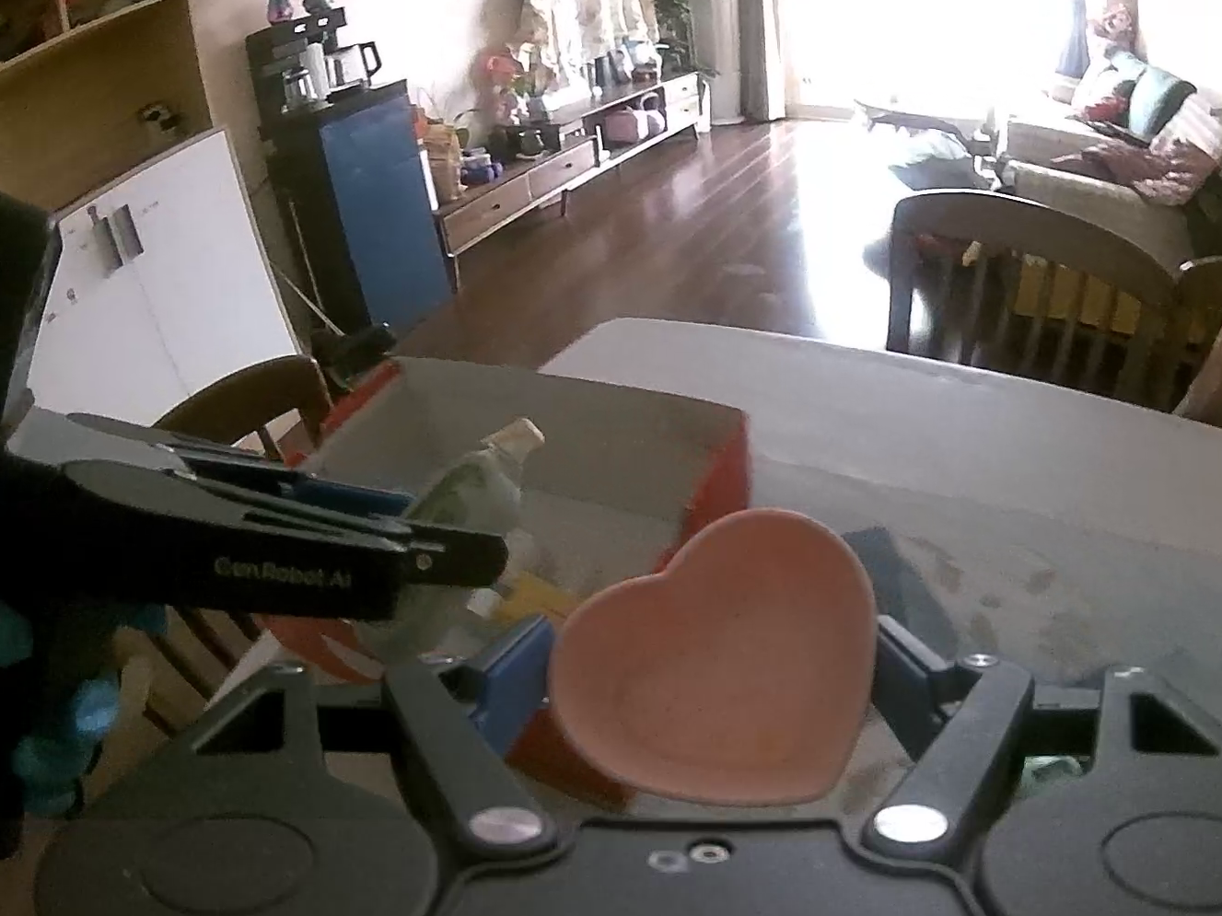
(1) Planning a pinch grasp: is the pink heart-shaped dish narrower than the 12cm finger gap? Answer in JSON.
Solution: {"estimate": true}
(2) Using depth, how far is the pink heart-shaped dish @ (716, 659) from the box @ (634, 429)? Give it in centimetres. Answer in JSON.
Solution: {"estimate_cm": 31.7}
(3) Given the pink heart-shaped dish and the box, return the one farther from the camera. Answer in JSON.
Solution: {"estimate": "box"}
